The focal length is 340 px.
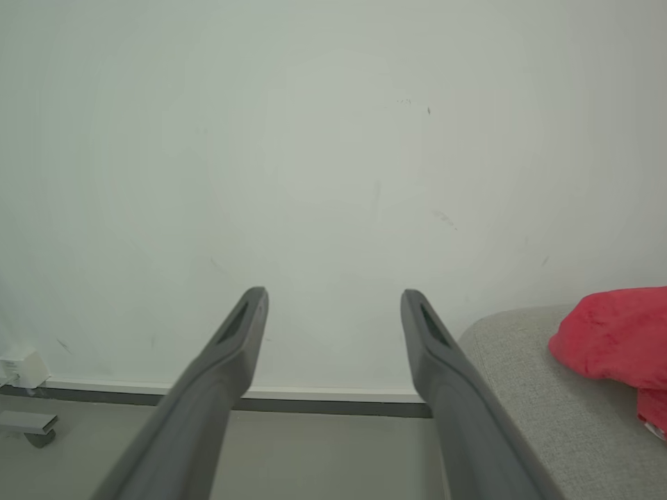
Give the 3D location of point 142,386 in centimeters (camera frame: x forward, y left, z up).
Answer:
(81.2, 46.5, -33.2)

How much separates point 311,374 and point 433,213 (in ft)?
1.37

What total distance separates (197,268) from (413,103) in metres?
0.48

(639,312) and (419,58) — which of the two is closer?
(639,312)

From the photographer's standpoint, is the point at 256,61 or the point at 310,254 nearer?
the point at 256,61

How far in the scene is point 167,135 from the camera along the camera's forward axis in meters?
0.59

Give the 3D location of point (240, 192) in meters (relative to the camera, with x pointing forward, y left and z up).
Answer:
(0.600, 0.159, 0.098)

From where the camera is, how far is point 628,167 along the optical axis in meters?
0.48

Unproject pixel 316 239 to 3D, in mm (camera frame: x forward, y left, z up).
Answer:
(604, 30, 17)

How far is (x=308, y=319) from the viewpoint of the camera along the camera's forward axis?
666mm

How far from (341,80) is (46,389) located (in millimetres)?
1033

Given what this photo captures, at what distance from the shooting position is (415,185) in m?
0.54

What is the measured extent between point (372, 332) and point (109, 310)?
22.79 inches

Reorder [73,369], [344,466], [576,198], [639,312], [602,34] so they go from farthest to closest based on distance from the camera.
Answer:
[73,369] → [344,466] → [576,198] → [602,34] → [639,312]

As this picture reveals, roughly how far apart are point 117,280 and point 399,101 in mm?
646

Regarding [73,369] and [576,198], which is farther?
[73,369]

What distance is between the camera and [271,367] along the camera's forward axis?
0.73 metres

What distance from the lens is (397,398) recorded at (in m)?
0.69

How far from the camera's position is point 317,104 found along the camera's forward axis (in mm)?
530

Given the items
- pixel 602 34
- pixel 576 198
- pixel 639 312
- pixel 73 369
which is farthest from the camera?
pixel 73 369

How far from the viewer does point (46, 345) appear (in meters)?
0.83

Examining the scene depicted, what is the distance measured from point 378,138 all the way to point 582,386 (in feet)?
1.34

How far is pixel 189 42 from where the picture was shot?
0.53 m
